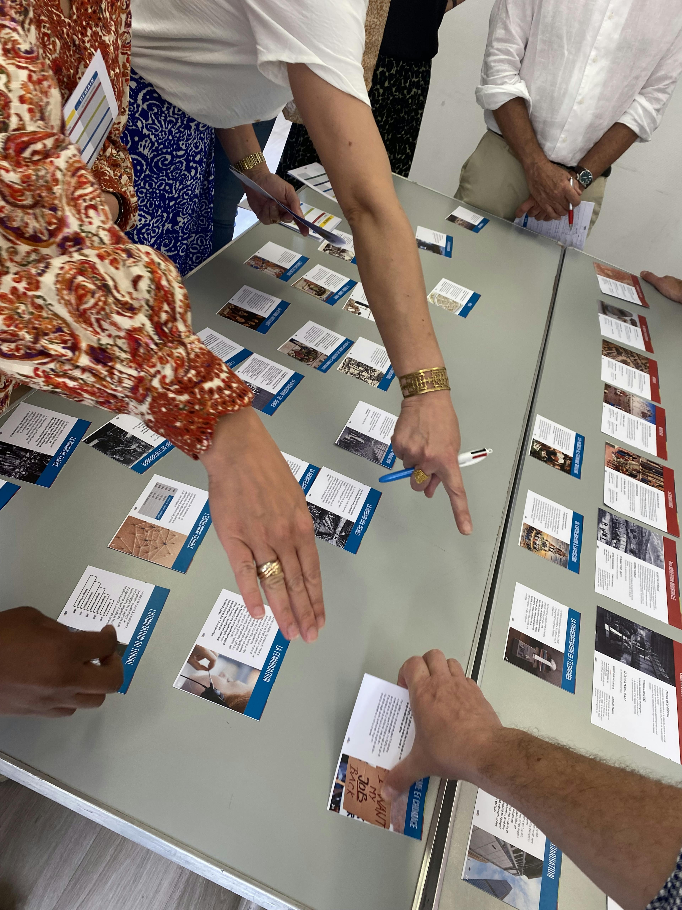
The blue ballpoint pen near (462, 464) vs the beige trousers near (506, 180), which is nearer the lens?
the blue ballpoint pen
